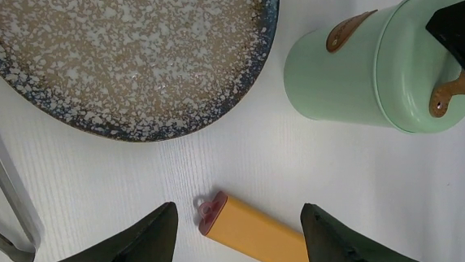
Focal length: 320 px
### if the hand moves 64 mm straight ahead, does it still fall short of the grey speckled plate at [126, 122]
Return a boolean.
true

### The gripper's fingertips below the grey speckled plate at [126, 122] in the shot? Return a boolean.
true

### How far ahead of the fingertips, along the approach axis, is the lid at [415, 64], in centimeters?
12.2 cm

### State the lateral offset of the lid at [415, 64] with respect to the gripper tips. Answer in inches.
4.8 in right

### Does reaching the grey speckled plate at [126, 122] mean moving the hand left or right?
left

